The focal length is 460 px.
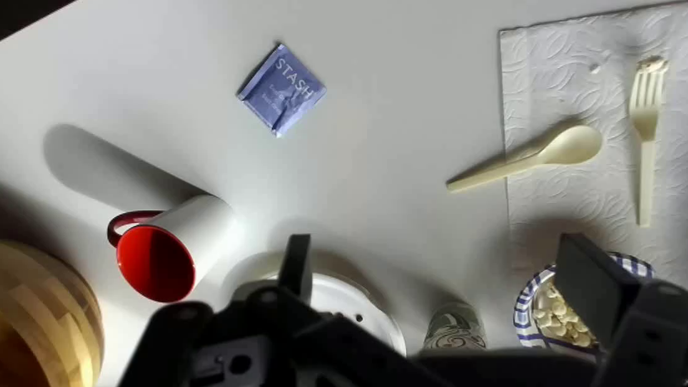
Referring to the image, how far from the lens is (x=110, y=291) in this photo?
650 millimetres

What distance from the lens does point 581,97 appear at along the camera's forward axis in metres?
0.413

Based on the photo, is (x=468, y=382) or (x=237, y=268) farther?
(x=237, y=268)

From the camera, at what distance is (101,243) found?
2.040ft

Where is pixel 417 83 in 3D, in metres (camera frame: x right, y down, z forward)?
(0.072, -0.107, 0.444)

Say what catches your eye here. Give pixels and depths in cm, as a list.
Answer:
- pale grey plate (351,298): 54.5 cm

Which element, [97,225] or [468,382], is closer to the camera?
[468,382]

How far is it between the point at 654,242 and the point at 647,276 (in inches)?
1.86

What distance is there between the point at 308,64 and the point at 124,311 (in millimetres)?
451

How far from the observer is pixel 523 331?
46.7cm

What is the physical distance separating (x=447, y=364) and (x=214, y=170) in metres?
0.479

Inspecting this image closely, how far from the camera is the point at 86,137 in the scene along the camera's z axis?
564mm

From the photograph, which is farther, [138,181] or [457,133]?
[138,181]

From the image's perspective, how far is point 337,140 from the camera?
0.484 meters

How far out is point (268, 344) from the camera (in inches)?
4.34

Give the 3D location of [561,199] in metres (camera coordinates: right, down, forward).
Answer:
(0.214, 0.006, 0.448)

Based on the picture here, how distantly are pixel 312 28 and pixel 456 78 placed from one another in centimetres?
14.8

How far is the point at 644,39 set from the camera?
0.386m
